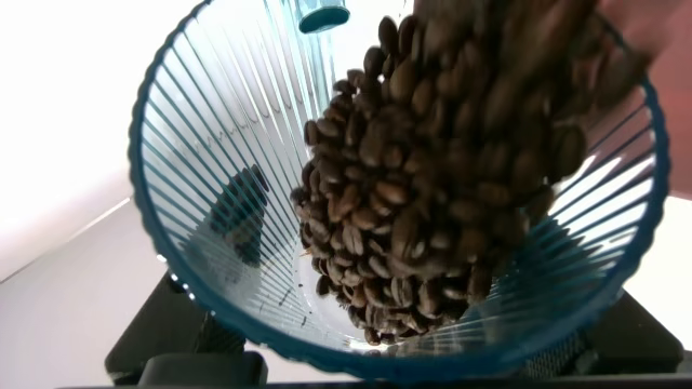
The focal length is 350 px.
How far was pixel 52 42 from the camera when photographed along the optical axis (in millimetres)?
323

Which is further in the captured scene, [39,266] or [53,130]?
[39,266]

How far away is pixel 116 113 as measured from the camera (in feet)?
1.360

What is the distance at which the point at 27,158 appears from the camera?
1.308 feet

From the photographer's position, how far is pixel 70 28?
1.058ft

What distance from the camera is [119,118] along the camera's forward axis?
1.387 ft

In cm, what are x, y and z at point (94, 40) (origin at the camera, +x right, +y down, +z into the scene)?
(-24.0, -15.0, 33.9)

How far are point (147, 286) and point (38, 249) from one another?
17.9 cm

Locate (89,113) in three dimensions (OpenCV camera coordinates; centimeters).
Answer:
(-28.6, -9.1, 39.6)

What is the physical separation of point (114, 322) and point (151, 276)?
0.072 m

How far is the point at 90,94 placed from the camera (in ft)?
1.243

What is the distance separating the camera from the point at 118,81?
384 millimetres

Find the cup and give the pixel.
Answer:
[216, 151]

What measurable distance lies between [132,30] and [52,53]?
0.243 feet

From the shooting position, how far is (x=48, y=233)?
49.7 cm

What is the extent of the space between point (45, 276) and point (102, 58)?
1.126 feet

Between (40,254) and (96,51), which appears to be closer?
(96,51)

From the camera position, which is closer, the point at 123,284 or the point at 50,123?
the point at 50,123
